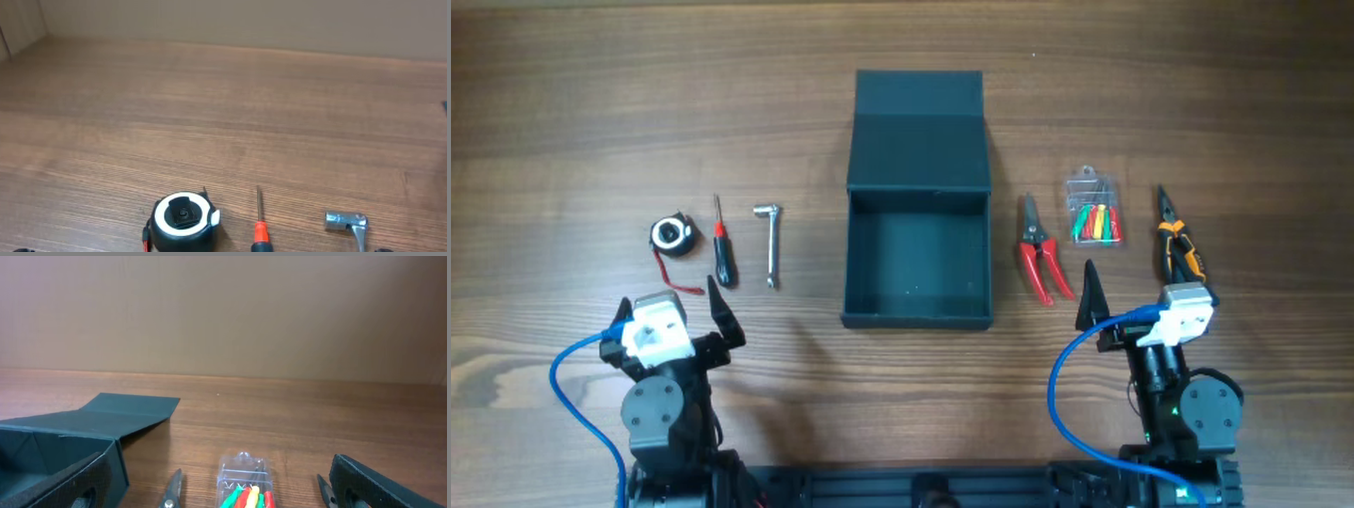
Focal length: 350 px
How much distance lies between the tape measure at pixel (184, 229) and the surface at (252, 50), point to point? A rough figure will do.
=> 420 millimeters
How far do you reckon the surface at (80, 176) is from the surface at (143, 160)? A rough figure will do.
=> Looks like 67 millimeters.
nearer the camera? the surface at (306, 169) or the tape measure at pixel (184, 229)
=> The tape measure at pixel (184, 229) sits closer.
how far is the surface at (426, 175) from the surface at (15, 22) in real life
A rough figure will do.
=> ~703 millimeters
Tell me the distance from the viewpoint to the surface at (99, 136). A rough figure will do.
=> It's roughly 414 millimeters from the lens.
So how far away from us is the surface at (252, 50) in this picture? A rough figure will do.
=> 613 millimeters, roughly.
